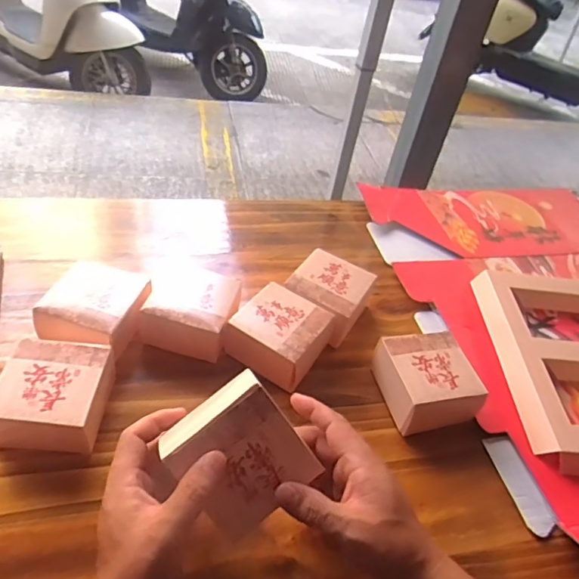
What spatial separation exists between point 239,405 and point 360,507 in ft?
0.372

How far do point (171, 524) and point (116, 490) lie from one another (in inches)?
2.11

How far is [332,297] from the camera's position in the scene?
0.579 meters

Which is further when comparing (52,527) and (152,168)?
(152,168)

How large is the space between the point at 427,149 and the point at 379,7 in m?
0.337

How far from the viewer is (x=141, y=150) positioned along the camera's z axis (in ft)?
7.760

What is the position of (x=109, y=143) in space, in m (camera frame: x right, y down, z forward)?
(-0.851, -0.693, 2.384)

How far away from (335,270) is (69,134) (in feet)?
7.233

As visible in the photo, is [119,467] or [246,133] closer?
[119,467]

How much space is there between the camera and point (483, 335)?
2.093 ft

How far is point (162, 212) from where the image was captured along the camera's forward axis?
75.0 cm

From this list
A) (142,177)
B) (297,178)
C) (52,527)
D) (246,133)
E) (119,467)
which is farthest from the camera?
(246,133)

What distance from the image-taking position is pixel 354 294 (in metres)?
0.593

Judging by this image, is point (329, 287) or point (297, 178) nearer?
point (329, 287)

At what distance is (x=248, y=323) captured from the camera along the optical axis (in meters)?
0.529

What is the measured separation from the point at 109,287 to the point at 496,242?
587 mm

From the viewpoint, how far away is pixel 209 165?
2.375 meters

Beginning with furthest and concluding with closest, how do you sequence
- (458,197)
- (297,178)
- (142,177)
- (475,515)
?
(297,178) → (142,177) → (458,197) → (475,515)

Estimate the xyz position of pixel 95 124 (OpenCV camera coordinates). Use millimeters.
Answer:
(-965, -822, 2503)

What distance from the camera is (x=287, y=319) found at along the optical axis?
0.545m

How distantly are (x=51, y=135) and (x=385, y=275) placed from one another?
2185 mm

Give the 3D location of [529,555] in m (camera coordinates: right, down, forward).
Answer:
(0.216, 0.239, 0.453)

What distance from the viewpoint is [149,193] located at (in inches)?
83.66
